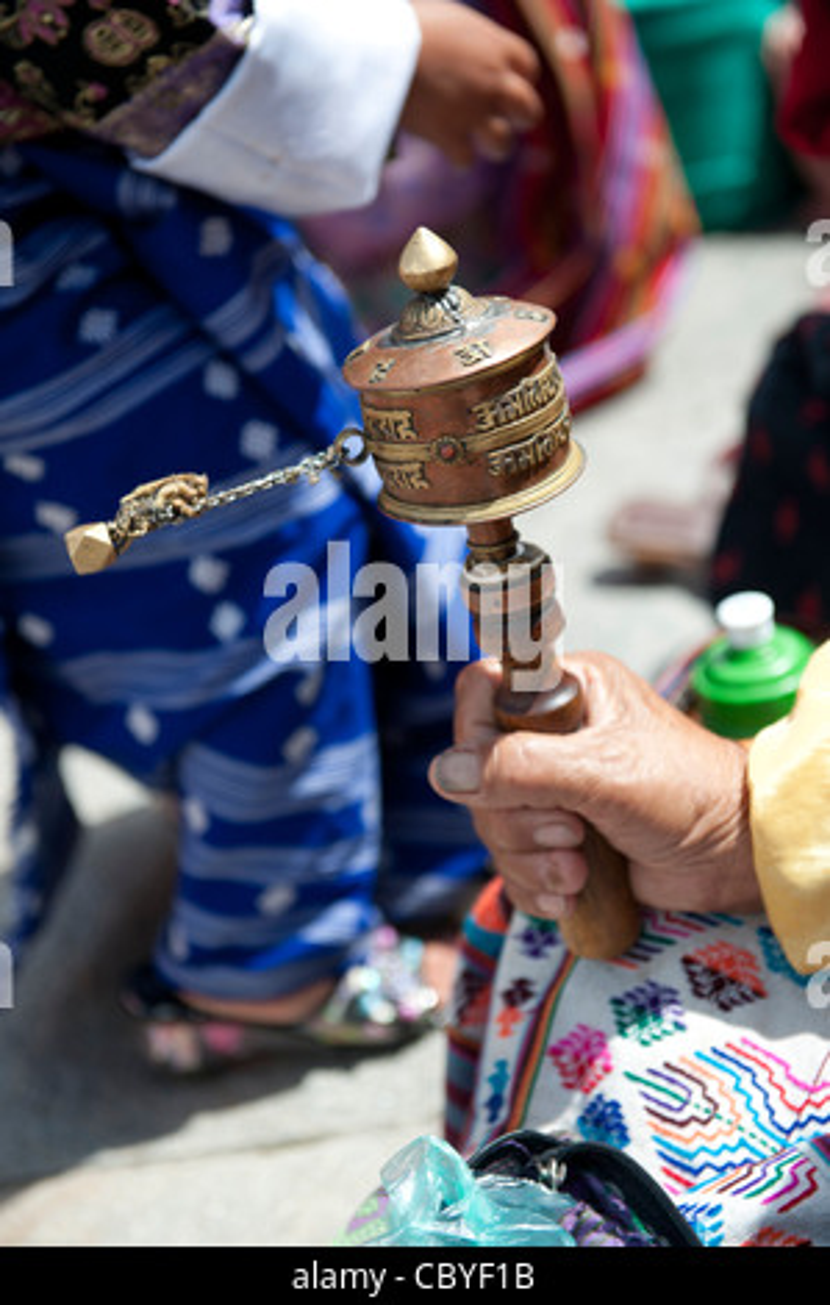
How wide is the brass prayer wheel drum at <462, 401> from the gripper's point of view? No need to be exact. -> Roughly 3 inches.
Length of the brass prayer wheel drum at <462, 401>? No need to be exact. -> Roughly 4 inches.
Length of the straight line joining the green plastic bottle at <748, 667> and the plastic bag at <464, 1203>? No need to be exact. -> Roughly 13 inches.
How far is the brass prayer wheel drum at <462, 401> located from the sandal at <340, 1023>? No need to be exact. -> Roughly 30 inches.
